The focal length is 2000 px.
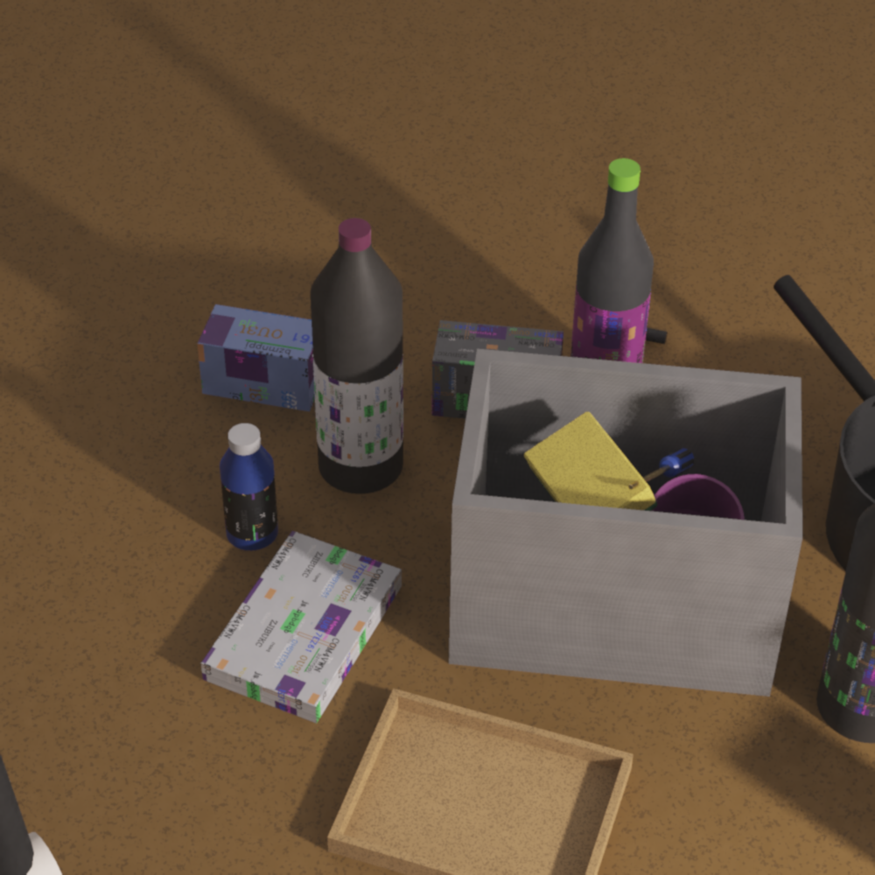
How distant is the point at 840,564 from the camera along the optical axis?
6.465 feet

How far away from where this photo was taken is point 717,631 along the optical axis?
179.9 cm

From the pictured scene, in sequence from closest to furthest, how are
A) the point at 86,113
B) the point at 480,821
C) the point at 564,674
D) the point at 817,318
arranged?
the point at 480,821 → the point at 564,674 → the point at 817,318 → the point at 86,113

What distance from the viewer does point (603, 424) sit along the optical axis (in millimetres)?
1894

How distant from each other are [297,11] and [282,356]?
757mm

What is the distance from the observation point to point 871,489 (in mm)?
2038

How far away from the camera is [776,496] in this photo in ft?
5.973

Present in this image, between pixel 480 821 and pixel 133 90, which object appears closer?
pixel 480 821

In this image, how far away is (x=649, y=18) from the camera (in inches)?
104.22

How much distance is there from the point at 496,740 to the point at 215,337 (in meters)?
0.549

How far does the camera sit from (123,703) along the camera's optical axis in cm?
184.2

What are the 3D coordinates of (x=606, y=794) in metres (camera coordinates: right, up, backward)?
(0.150, -0.317, -1.773)

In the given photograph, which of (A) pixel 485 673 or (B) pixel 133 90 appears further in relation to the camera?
(B) pixel 133 90

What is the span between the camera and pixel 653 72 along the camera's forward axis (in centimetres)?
256.1

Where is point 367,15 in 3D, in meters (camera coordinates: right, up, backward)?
(-0.092, 0.559, -2.647)

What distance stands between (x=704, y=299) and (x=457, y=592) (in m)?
0.604

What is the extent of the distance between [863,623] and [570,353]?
509 mm
